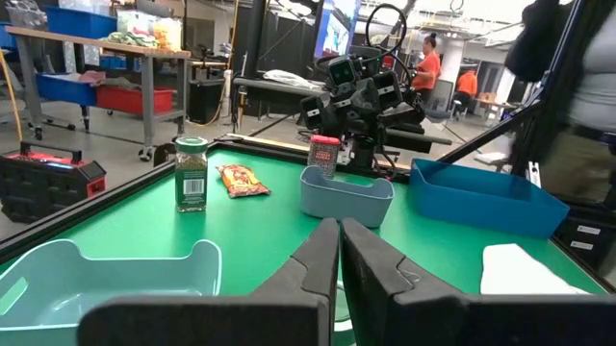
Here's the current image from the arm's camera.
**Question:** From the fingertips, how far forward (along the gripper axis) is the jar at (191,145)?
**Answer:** approximately 0.339 meters

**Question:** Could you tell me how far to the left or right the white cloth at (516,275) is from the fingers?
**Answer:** right 0.259 meters

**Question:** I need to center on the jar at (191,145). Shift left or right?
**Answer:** left

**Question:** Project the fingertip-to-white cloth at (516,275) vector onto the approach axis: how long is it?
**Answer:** approximately 0.241 meters

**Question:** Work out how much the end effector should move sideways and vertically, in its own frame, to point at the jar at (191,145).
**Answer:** left 0.184 meters; down 0.056 meters

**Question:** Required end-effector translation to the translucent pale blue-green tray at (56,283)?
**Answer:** left 0.236 meters; down 0.127 meters; forward 0.127 meters

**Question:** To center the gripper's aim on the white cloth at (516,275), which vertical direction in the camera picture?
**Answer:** down

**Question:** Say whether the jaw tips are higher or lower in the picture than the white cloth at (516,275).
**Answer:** higher

